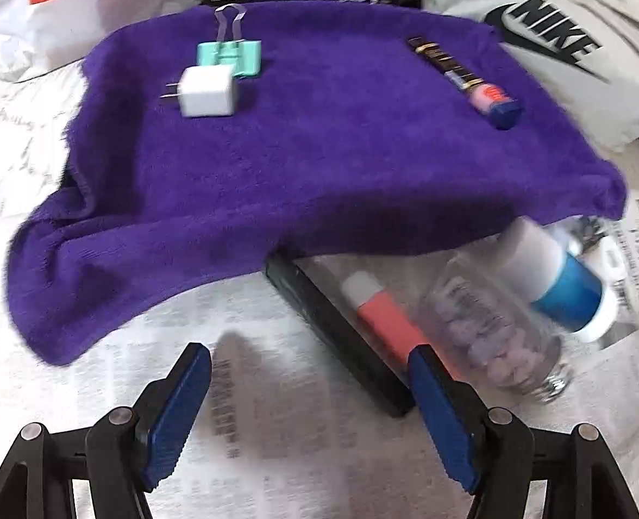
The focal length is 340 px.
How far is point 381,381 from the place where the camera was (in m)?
0.12

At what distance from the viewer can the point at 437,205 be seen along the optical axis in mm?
130

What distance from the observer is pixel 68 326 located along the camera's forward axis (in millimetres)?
108

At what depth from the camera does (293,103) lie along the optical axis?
0.634 ft

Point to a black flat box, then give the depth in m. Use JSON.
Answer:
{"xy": [335, 330], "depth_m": 0.125}

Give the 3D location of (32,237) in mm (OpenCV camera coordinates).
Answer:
(-113, -9, 95)

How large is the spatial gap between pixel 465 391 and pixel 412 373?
1.09 inches

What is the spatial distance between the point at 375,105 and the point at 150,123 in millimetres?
144

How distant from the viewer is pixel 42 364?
11.0 cm

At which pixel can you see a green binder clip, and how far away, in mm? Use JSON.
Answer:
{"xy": [232, 53], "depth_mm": 191}

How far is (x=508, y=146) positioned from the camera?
0.21 m

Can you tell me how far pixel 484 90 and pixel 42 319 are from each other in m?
0.30

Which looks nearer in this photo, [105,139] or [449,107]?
[105,139]

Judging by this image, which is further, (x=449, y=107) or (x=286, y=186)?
(x=449, y=107)

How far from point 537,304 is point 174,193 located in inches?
7.39

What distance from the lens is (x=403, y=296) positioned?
14.9 cm

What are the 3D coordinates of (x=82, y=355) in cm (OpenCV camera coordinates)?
(-10.5, 4.3, 11.7)

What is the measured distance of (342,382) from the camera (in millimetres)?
130

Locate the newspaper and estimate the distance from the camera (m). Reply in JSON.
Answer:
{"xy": [259, 482], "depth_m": 0.106}

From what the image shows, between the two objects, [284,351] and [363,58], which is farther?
[363,58]

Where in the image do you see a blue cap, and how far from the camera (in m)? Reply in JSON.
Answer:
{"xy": [503, 113], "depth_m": 0.198}

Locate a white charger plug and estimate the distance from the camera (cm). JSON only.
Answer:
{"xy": [207, 91], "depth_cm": 16.2}

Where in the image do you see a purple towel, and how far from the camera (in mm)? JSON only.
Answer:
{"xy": [313, 167], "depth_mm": 171}
